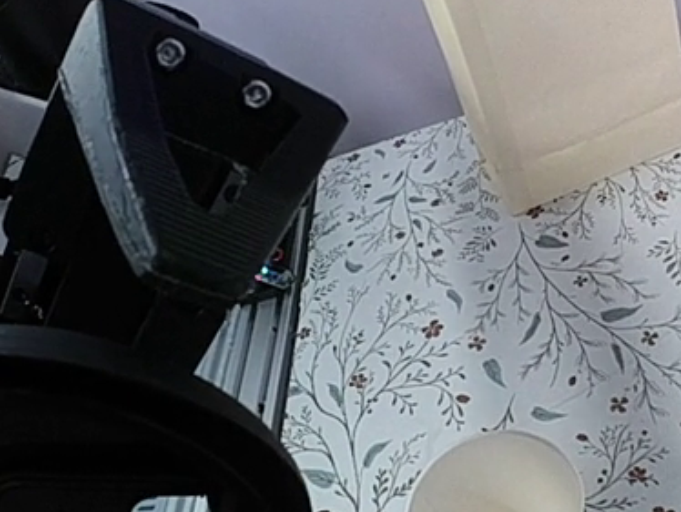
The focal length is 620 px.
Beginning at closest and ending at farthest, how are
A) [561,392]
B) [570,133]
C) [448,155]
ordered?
[561,392], [570,133], [448,155]

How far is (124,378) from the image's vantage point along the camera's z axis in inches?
2.81

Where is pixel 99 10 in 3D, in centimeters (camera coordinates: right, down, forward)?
(-4.9, -5.0, 11.3)

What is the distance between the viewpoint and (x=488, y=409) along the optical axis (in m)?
0.446

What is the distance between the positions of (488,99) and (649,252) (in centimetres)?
19.2

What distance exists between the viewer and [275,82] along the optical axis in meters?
0.134

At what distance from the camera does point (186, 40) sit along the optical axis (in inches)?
4.91

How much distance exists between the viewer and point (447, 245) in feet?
1.973

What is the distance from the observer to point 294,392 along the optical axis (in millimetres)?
533

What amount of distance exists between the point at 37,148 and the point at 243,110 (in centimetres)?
5.2

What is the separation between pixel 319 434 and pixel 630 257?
29.9 centimetres

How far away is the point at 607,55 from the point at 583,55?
24mm

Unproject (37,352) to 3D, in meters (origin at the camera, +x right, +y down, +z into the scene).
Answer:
(-0.036, 0.012, 0.068)

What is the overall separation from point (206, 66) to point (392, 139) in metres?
0.691

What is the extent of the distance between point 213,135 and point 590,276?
0.441 metres

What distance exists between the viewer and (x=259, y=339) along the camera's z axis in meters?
0.603

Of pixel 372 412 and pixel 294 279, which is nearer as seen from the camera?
pixel 372 412

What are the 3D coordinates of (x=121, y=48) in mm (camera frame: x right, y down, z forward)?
(-42, -40, 109)

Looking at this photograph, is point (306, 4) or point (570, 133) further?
point (306, 4)

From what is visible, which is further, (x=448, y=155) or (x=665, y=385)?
(x=448, y=155)

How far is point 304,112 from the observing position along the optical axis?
13.4 centimetres

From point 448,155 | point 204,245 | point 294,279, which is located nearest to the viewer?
point 204,245

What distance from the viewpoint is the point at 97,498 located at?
0.308 feet
